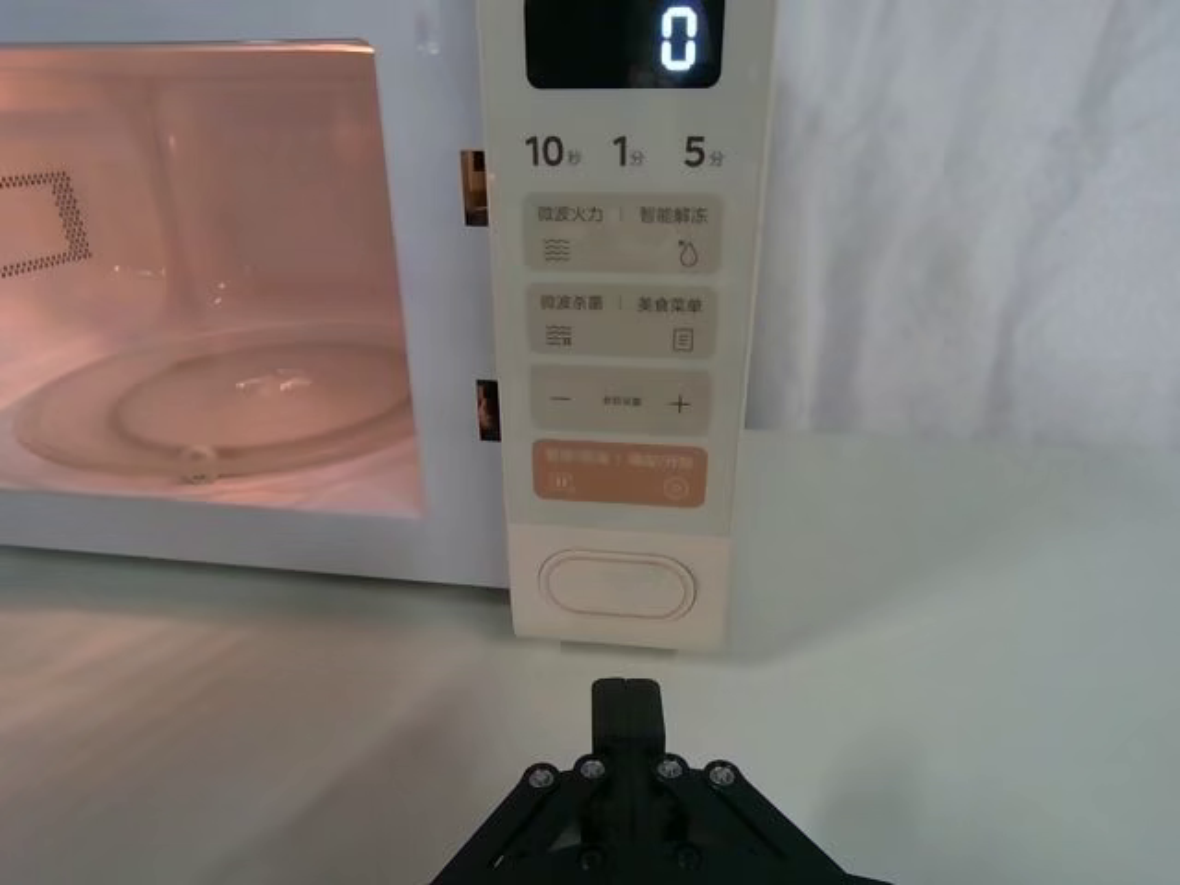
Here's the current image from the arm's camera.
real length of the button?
approx. 57 millimetres
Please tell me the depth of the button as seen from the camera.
approx. 264 millimetres
